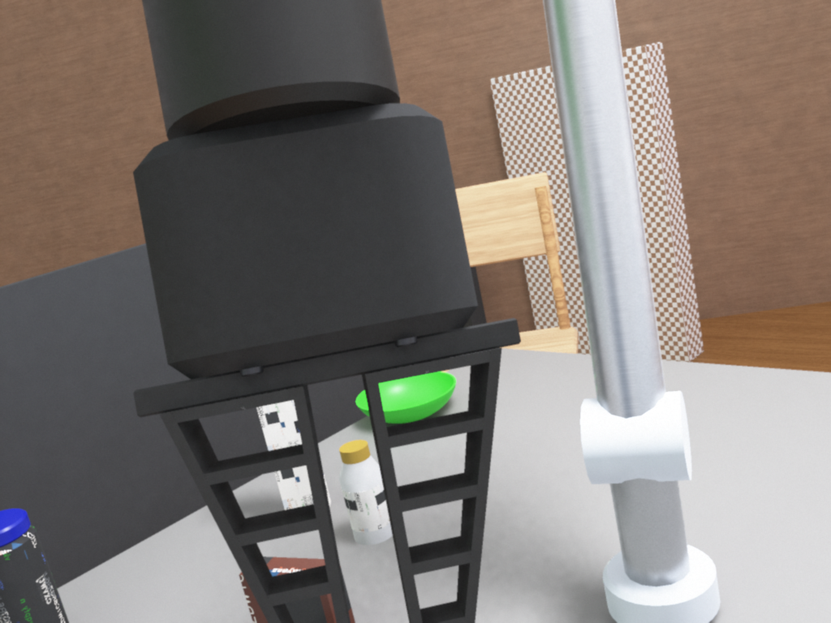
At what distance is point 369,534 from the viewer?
2.879ft

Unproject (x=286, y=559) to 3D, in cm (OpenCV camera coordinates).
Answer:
(-11.2, 21.5, 74.2)

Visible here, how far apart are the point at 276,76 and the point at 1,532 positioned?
72.8cm

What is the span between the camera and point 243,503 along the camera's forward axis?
104.5 centimetres

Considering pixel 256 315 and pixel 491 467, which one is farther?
pixel 491 467

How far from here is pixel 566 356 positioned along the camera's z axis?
131.2 cm

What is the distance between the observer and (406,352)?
19.0 centimetres

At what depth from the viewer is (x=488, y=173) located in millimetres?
3413

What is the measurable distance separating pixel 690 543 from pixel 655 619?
0.454 feet

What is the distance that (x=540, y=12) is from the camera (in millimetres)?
3205

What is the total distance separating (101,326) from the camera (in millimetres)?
1245

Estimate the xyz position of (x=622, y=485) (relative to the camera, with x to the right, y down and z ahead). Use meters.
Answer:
(0.155, 0.131, 0.643)

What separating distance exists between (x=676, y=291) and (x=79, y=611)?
7.975 feet

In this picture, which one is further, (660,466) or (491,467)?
(491,467)

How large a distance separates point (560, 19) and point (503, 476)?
53.1 centimetres

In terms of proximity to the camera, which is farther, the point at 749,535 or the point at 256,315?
the point at 749,535

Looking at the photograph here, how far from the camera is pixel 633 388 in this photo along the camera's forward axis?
0.623m
